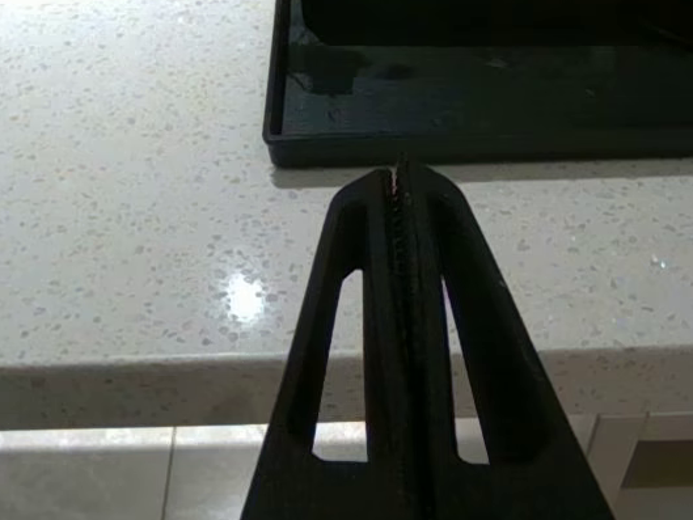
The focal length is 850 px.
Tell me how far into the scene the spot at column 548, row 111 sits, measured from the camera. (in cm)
Roughly 38.2 centimetres.
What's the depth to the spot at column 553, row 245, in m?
Roughly 0.318 metres.
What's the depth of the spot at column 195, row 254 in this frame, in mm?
Roughly 317 millimetres.
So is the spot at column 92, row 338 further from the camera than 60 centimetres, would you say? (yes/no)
No.
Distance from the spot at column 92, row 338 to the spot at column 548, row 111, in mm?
Roughly 221 millimetres.
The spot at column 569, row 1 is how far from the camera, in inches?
Roughly 16.7 inches.
